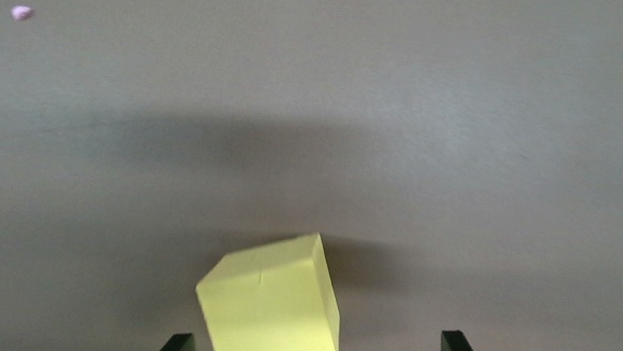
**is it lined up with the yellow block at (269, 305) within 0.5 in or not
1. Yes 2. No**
2

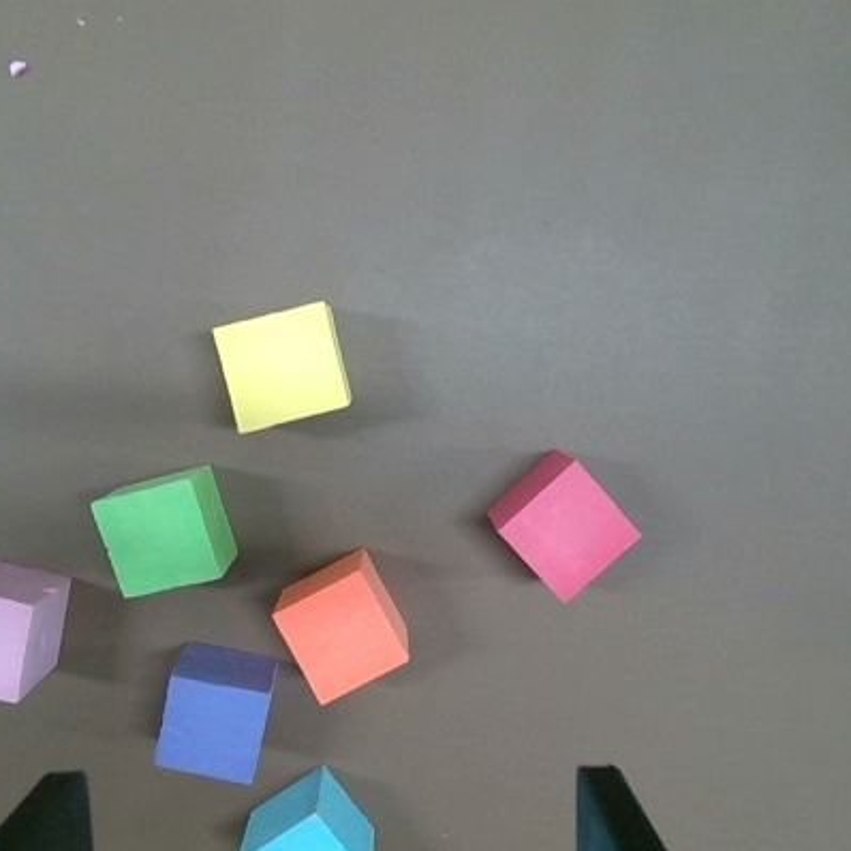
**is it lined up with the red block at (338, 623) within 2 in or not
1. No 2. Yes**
1

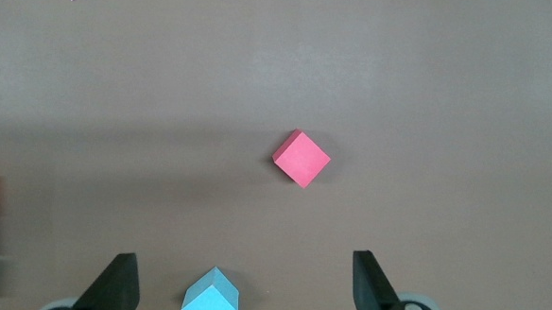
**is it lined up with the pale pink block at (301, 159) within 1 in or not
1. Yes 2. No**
2

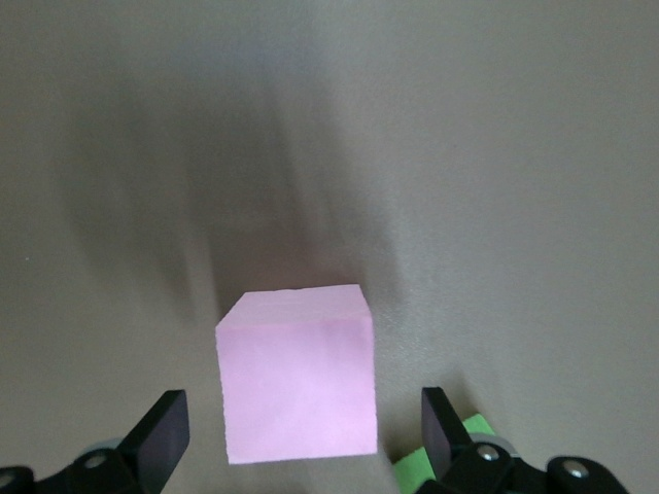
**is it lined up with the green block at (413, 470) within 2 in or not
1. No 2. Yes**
1

